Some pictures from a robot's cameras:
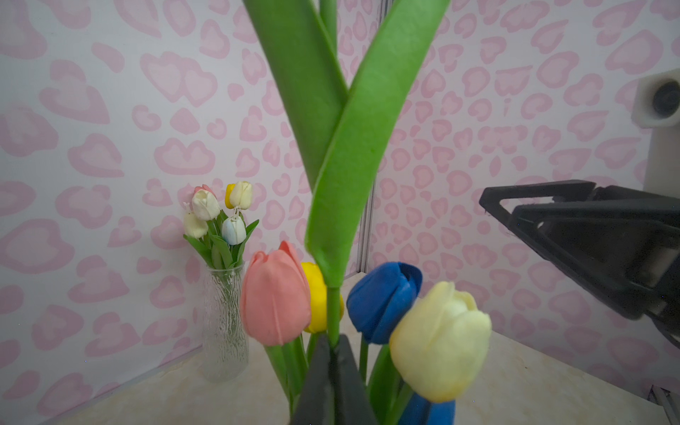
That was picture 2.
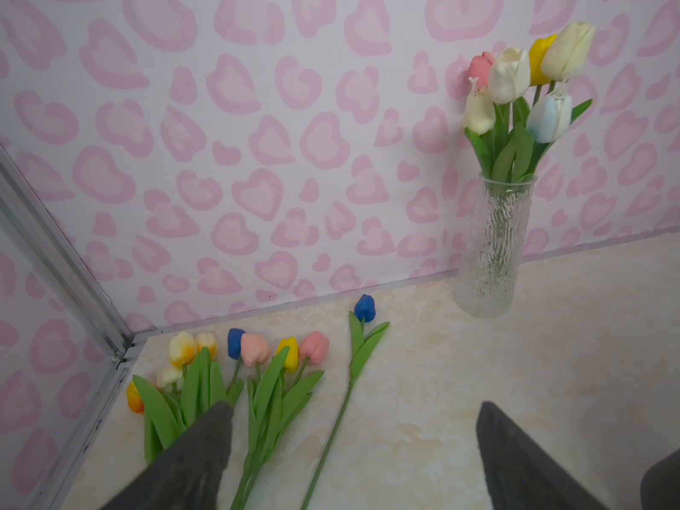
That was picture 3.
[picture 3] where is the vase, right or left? right
